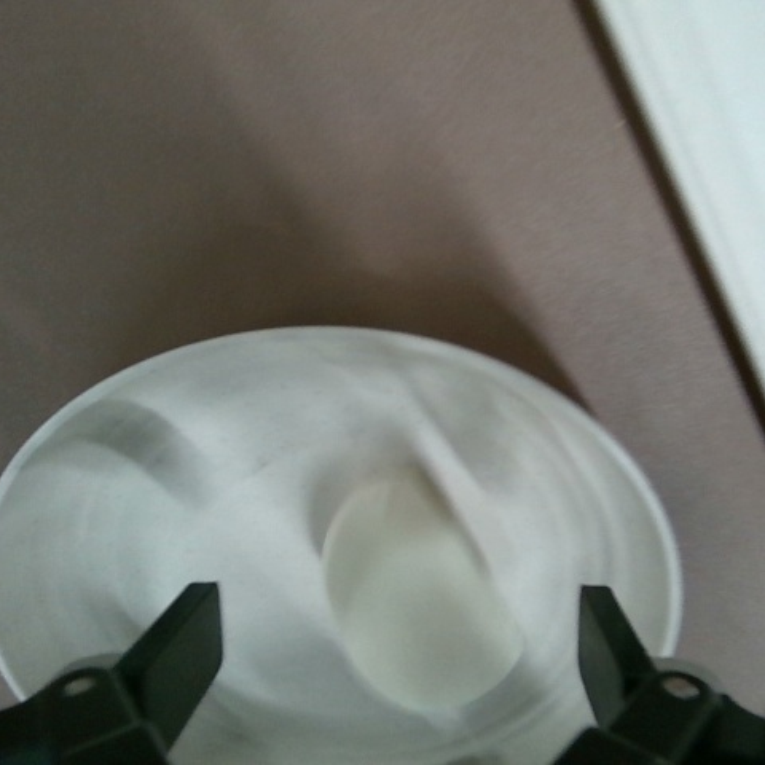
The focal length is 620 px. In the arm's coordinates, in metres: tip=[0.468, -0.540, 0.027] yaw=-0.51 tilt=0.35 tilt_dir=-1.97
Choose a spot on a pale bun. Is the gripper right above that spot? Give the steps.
Pale bun: pixel (410, 592)
Going straight down, the gripper lands at: (399, 607)
Gap right in the picture ≈ 0.003 m
Gap up in the picture ≈ 0.002 m
Picture right, in the arm's axes = (cos(yaw), sin(yaw)) = (cos(-0.51), sin(-0.51)) = (0.873, -0.488)
Picture up, in the arm's axes = (-sin(yaw), cos(yaw)) = (0.488, 0.873)
Move = gap right · picture right + gap up · picture up = 0.003 · (0.873, -0.488) + 0.002 · (0.488, 0.873) = (0.004, 0.000) m
New position = tip + move = (0.468, -0.540) + (0.004, 0.000) = (0.472, -0.540) m
Length of the move = √(0.004² + 0.000²) = 0.004 m
Lined up (within 0.02 m)? 0.004 < 0.02, so yes
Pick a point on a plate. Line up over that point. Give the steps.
Plate: pixel (117, 480)
Going straight down, the gripper lands at: (399, 607)
Gap right in the picture ≈ -0.078 m
Gap up in the picture ≈ 0.032 m
Picture right, in the arm's axes = (cos(yaw), sin(yaw)) = (cos(-0.51), sin(-0.51)) = (0.873, -0.488)
Picture up, in the arm's axes = (-sin(yaw), cos(yaw)) = (0.488, 0.873)
Move = gap right · picture right + gap up · picture up = -0.078 · (0.873, -0.488) + 0.032 · (0.488, 0.873) = (-0.052, 0.066) m
New position = tip + move = (0.468, -0.540) + (-0.052, 0.066) = (0.416, -0.474) m
Length of the move = √((-0.052)² + 0.066²) = 0.084 m
Already lined up (within 0.02 m)? 0.084 ≥ 0.02, so no
